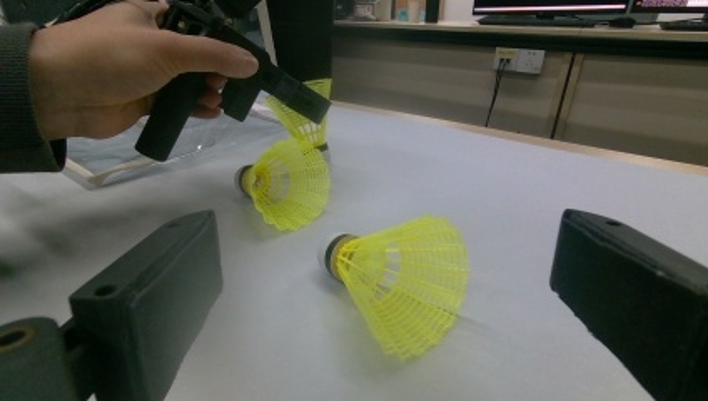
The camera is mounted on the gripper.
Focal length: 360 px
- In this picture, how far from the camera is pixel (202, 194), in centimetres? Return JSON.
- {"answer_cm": 30.9}
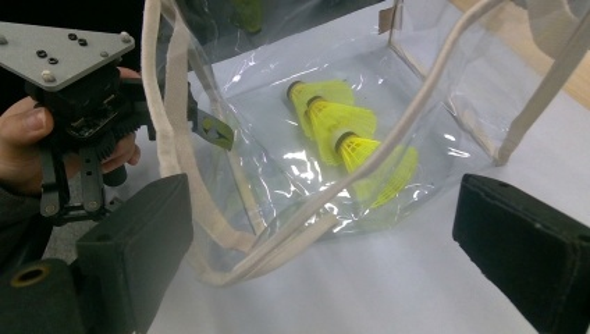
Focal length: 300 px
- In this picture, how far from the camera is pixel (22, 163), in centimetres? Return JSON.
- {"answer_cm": 21.6}
